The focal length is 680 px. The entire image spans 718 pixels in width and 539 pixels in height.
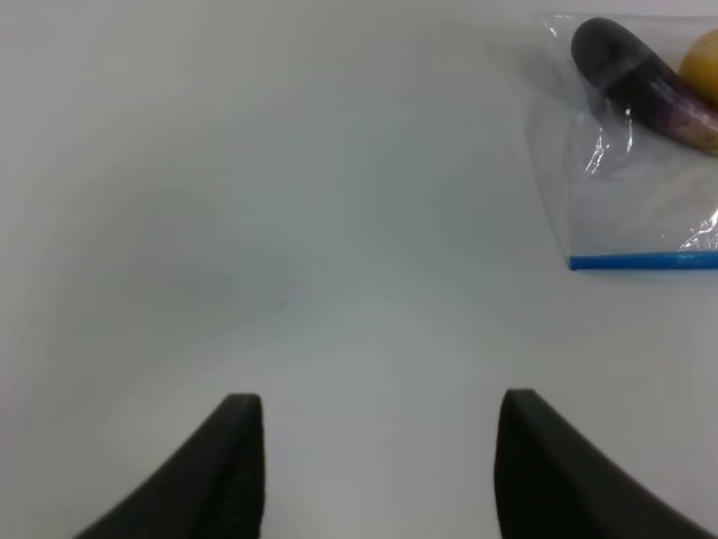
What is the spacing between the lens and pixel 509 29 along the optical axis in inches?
25.11

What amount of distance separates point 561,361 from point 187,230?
267 millimetres

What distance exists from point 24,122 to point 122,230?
141mm

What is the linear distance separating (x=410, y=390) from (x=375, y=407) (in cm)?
2.5

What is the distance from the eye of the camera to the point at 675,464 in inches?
15.58

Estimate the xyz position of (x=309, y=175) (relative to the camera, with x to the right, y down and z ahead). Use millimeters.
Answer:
(-37, -68, 516)

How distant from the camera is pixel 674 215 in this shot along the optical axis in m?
0.52

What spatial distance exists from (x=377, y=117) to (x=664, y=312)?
261 millimetres

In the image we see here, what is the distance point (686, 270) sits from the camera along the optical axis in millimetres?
487

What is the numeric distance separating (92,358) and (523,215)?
31.2cm

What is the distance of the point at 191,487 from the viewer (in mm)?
87

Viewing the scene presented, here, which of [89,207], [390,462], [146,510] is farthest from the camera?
[89,207]

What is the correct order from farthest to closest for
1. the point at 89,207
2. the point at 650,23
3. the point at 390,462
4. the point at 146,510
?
the point at 650,23
the point at 89,207
the point at 390,462
the point at 146,510

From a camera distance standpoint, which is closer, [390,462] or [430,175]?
[390,462]

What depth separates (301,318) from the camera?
17.41 inches

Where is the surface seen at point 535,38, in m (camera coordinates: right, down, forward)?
(0.164, -0.208, 0.632)

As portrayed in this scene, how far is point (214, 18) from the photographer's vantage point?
621 mm

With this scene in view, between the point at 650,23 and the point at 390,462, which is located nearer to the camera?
the point at 390,462

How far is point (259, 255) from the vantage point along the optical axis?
1.547 ft

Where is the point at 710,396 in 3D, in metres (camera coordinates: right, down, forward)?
(0.218, 0.081, 0.424)

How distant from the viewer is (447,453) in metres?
0.39

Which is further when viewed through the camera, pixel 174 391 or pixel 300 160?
pixel 300 160

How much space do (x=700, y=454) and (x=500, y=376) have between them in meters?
0.12
